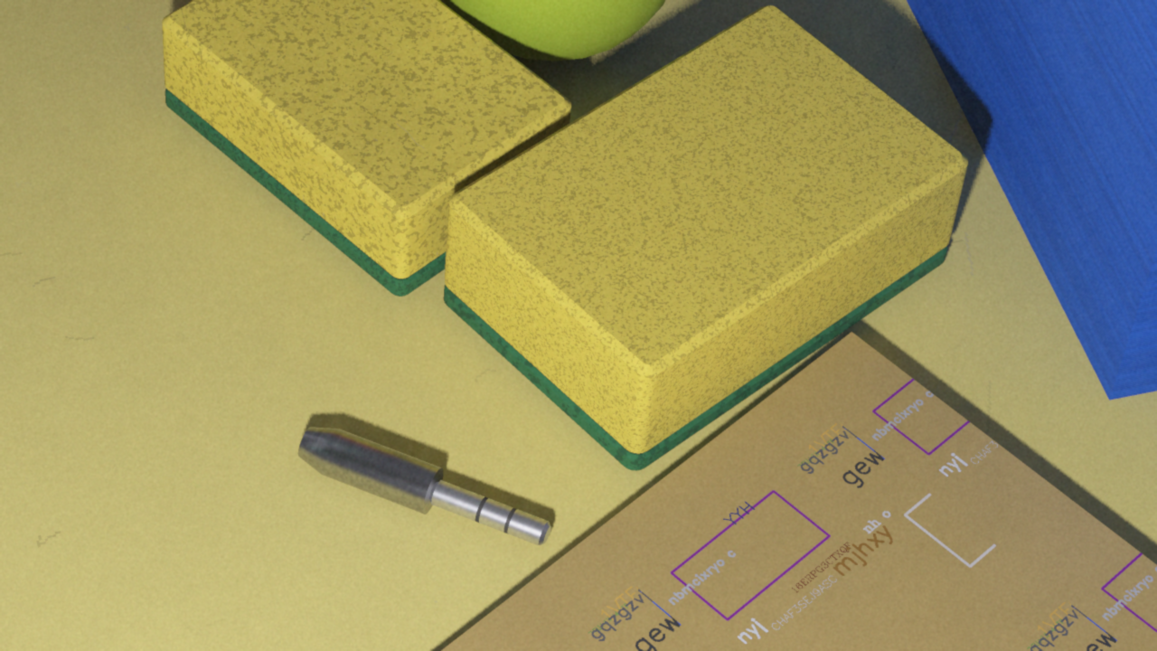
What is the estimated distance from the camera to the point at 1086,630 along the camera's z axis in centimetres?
74.0

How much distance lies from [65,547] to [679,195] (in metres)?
0.17

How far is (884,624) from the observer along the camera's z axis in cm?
73.7

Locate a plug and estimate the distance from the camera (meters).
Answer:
(409, 482), 0.752 meters

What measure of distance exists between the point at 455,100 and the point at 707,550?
140 mm

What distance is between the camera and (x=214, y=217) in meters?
0.82

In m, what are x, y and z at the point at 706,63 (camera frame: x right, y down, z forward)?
(0.033, -0.068, 0.810)

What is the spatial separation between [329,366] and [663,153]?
99 mm

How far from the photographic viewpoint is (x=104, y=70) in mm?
849

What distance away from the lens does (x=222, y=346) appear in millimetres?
789

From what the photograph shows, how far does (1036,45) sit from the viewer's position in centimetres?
80.4

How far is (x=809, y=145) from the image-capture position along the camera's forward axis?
2.605 feet

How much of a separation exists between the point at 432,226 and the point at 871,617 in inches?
5.95

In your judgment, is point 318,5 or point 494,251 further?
point 318,5

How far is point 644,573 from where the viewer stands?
742 mm

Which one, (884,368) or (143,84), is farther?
(143,84)

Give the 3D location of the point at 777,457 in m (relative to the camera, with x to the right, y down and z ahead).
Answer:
(0.049, 0.032, 0.767)

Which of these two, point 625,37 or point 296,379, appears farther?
point 625,37
